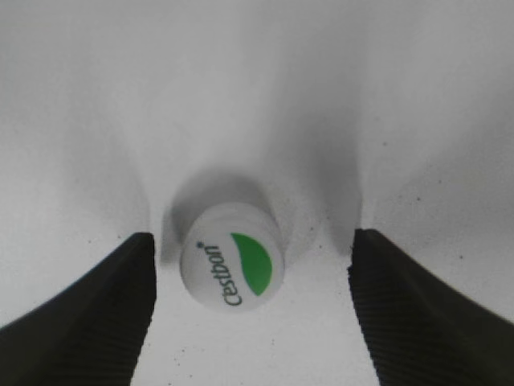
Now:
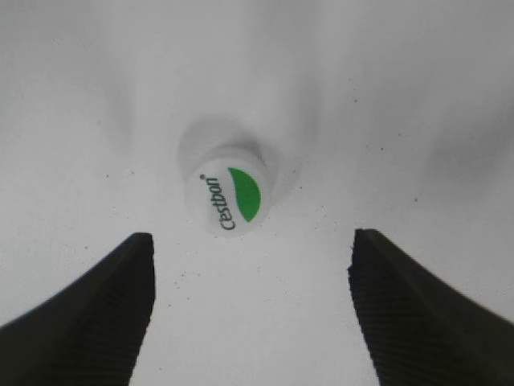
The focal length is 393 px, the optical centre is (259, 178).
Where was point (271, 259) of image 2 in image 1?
[287, 330]
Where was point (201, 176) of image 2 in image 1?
[199, 244]
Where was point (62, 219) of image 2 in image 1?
[38, 291]
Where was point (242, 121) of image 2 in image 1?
[246, 171]
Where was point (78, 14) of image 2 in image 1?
[41, 53]
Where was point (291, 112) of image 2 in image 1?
[306, 160]
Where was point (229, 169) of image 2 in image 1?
[232, 234]
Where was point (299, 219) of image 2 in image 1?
[320, 283]
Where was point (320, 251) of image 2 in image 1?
[346, 319]
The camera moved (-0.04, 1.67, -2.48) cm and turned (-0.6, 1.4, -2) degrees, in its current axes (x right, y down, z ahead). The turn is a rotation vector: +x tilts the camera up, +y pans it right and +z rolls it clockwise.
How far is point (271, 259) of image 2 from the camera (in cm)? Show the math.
Same point in image 1: (287, 330)
Lens distortion: small
Without the rotation = (287, 330) rotated by (0.6, -1.4, 2) degrees = (272, 326)
Disparity in y = 326 - 259 = 67 px
Pixels from centre = 326 - 178 = 148 px
Depth = (focal length · move down - pixels from centre · move ahead) / disparity = (393 · 1.67 - 148 · (-2.48)) / 67 = (656.31 - (-367.04)) / 67 = 1023.35 / 67 = 15.3 cm
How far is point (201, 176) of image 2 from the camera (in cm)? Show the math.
Same point in image 1: (199, 244)
Lens distortion: small
Without the rotation = (199, 244) rotated by (0.6, -1.4, 2) degrees = (187, 238)
Disparity in y = 238 - 176 = 62 px
Pixels from centre = 238 - 178 = 60 px
Depth = (focal length · move down - pixels from centre · move ahead) / disparity = (393 · 1.67 - 60 · (-2.48)) / 62 = (656.31 - (-148.8)) / 62 = 805.11 / 62 = 13.0 cm
